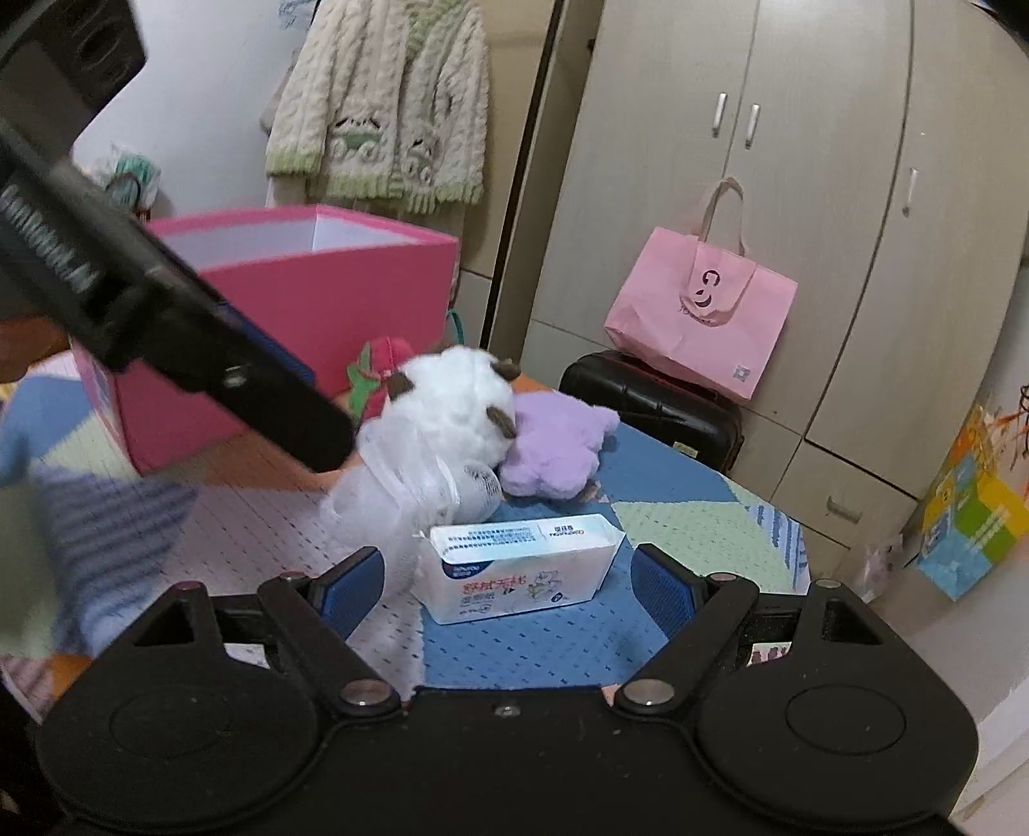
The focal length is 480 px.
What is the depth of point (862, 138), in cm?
60.2
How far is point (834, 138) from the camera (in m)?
0.637
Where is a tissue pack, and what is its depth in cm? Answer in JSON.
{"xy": [515, 566], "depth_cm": 18.7}
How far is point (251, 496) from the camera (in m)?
0.233
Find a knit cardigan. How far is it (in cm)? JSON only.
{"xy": [380, 103], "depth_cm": 84.9}
